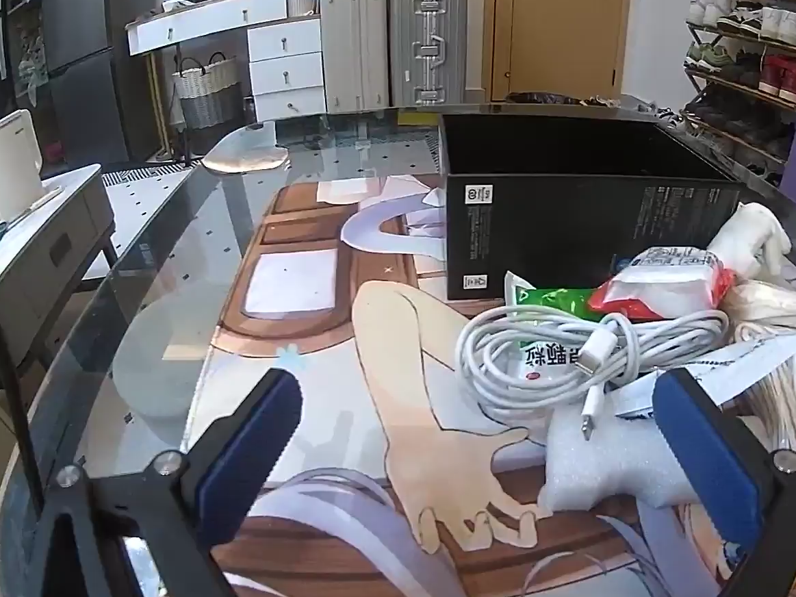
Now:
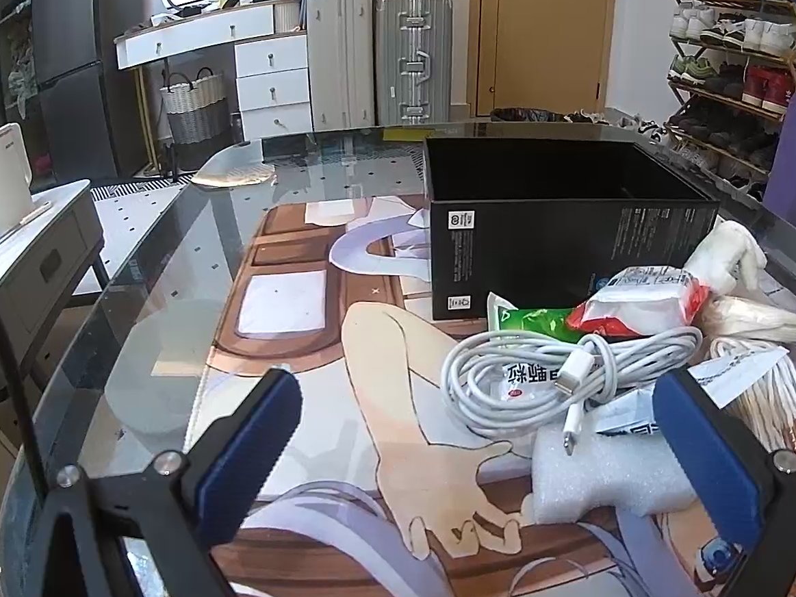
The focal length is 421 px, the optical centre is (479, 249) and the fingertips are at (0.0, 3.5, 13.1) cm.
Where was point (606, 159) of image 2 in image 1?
[626, 137]
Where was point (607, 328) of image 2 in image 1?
[629, 311]
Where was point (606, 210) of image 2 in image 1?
[629, 187]
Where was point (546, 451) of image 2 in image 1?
[561, 434]
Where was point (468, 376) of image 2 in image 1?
[484, 352]
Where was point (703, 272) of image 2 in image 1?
[727, 254]
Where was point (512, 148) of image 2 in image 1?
[530, 124]
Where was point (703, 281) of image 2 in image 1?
[727, 264]
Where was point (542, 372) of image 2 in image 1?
[561, 354]
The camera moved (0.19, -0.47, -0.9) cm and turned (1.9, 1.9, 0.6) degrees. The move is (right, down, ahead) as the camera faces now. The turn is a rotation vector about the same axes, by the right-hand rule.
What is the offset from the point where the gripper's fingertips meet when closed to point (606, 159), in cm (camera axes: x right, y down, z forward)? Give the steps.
In image 1: (626, 137)
Lens distortion: small
With the camera's turn undone = (626, 137) rotated by (-1.9, -1.9, -0.6) degrees = (608, 152)
Shift in y = 152 - 159 = -7 px, too small to triangulate
Depth ~ 31.8 cm
Right of the camera ~ 10.1 cm
Down from the camera ~ -7.1 cm
Offset = (right, down, depth) - fingertips = (10.1, -7.1, 31.8) - (0.0, 3.5, 13.1) = (10.1, -10.6, 18.7) cm
Between the fingers? no
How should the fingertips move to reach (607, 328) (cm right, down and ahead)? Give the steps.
In image 1: (629, 311)
Lens distortion: small
With the camera's turn undone = (629, 311) rotated by (-1.9, -1.9, -0.6) degrees = (615, 323)
Shift in x = 615 - 607 = 8 px, too small to triangulate
Depth ~ 19.3 cm
Right of the camera ~ 6.2 cm
Down from the camera ~ 3.8 cm
Offset = (right, down, depth) - fingertips = (6.2, 3.8, 19.3) - (0.0, 3.5, 13.1) = (6.2, 0.3, 6.2) cm
Between the fingers? no
